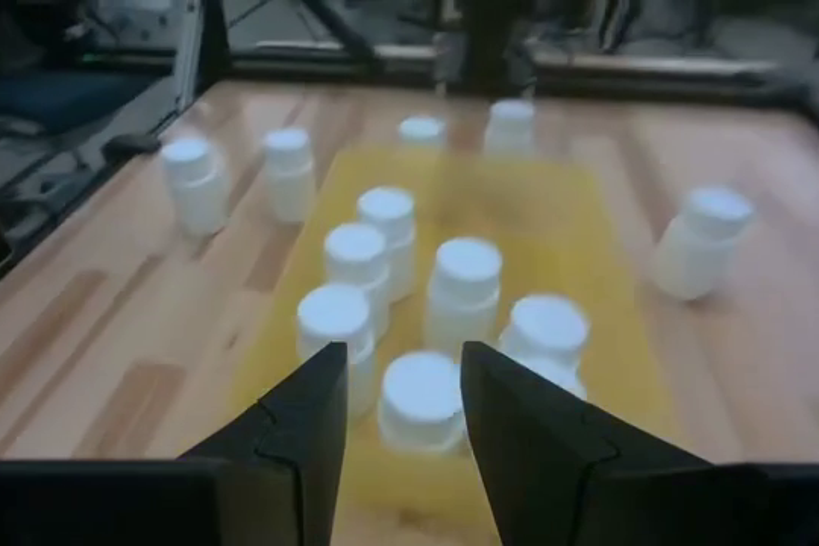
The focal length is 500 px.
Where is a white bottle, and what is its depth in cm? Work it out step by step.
Position in the image: (701, 235)
Endpoints: (672, 296), (727, 188)
Apparent span = √((727 - 672)² + (296 - 188)²) = 121 px
True span ≈ 7.8 cm
Distance from the camera = focal length × true span / apparent span = 500 × 7.8 / 121 = 32.2 cm
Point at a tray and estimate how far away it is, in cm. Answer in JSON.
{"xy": [524, 203], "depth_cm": 38.7}
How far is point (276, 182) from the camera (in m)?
0.392
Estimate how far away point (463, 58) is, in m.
0.624
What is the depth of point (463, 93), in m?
0.632
